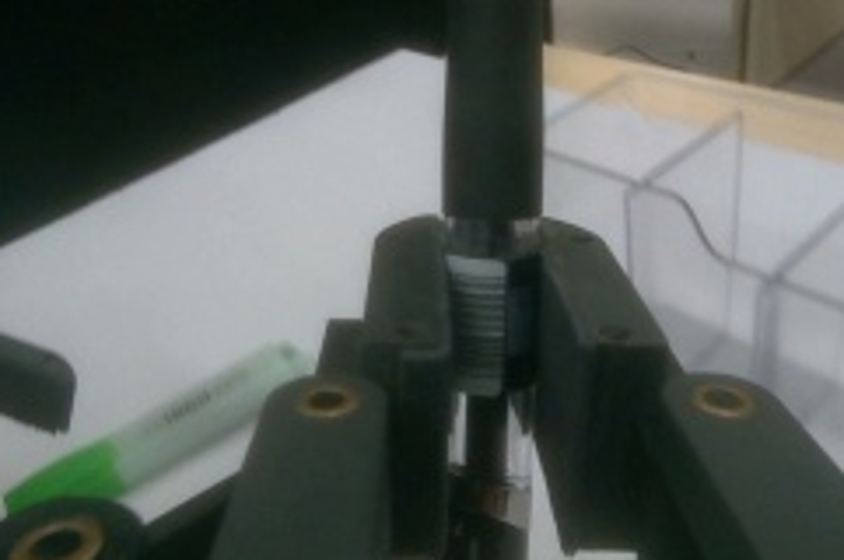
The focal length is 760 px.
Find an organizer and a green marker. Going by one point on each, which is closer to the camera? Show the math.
Organizer: at (821, 236), depth ≈ 20.8 cm
Green marker: at (201, 414), depth ≈ 29.6 cm
Depths: 20.8 < 29.6
Answer: organizer
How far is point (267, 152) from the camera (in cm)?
50.2
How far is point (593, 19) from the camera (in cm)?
243.4
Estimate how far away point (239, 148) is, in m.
0.513
